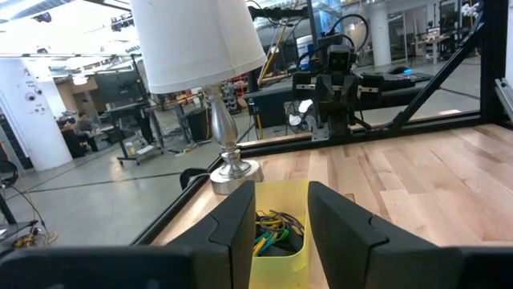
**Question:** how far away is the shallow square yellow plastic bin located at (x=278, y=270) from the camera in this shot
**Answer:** About 24.5 cm

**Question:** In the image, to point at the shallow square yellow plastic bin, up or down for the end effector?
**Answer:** Down

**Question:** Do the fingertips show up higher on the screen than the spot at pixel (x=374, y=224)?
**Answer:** Yes

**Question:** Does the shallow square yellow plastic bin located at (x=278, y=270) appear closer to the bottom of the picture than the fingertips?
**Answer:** Yes

